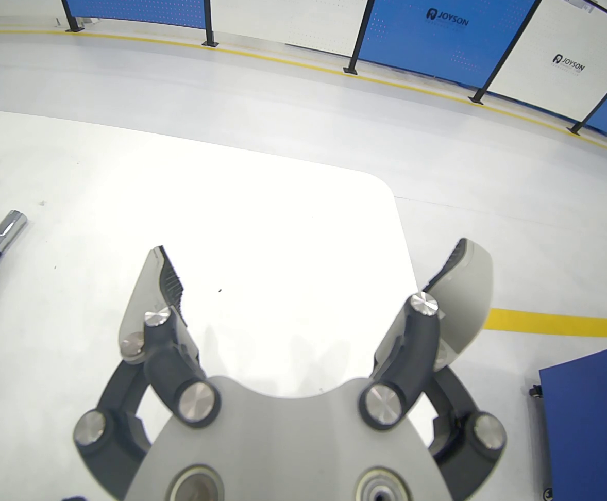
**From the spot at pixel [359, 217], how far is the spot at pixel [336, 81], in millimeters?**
2247mm

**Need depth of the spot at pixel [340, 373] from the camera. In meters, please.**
0.238m

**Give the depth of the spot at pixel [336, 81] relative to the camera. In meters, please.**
2.058m

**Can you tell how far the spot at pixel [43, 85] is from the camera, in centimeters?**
139.2cm

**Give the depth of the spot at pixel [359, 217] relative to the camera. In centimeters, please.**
36.2cm

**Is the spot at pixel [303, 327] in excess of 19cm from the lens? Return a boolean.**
True

